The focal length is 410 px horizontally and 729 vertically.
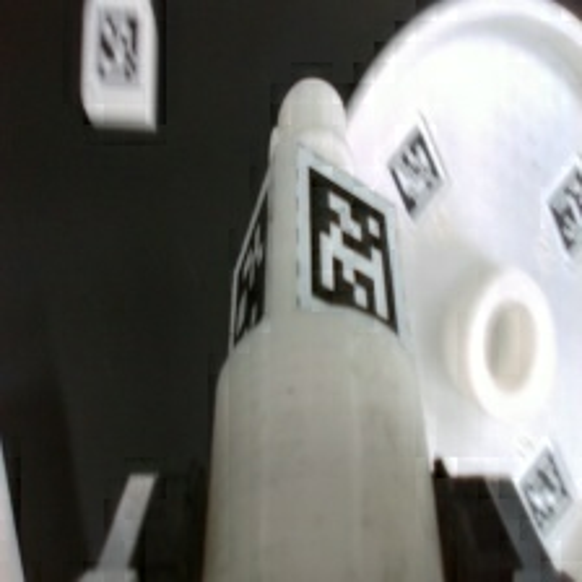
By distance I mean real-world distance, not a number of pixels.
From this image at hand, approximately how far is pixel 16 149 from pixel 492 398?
248mm

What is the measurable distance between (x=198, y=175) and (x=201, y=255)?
24mm

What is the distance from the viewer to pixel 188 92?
0.212m

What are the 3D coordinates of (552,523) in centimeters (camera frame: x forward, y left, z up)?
(22.2, -13.9, -7.2)

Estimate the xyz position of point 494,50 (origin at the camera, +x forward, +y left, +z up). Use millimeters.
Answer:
(209, -101, 67)

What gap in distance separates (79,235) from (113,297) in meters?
0.024

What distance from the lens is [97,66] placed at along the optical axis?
0.197m

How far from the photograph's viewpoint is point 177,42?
0.690 feet

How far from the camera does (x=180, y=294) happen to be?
8.48 inches

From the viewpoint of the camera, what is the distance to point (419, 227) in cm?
21.1

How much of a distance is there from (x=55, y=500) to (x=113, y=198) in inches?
3.71

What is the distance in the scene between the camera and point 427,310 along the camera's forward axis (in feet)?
0.705

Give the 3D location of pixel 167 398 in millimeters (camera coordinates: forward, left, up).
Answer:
(217, 67, -33)

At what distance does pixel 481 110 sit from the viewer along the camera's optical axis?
20.9cm

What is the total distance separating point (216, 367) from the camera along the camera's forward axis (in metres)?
0.218

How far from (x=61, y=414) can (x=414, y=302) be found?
7.36 inches

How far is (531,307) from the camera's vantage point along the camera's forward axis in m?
0.205

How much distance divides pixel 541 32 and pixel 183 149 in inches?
7.38
